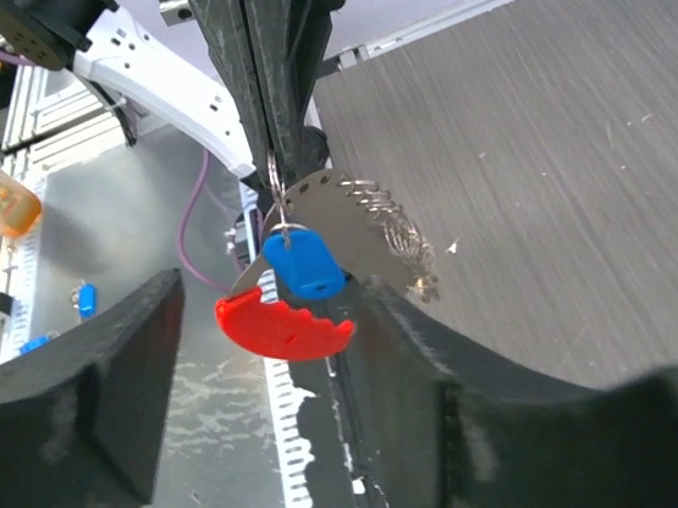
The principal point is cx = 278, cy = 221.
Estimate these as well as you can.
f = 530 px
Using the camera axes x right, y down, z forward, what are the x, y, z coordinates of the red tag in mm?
(0, 48, 230)
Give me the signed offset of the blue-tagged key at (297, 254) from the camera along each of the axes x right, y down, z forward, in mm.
(7, 12, 196)
